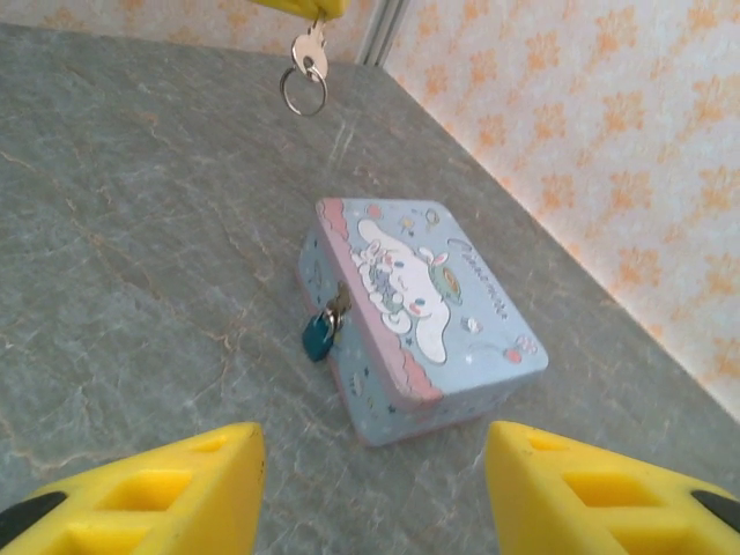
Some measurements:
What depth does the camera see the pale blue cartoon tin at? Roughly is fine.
286 mm
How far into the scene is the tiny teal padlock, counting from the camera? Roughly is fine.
323 mm
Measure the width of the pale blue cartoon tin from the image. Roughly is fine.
137 mm
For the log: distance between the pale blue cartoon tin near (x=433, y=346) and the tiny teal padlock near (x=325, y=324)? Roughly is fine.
81 mm
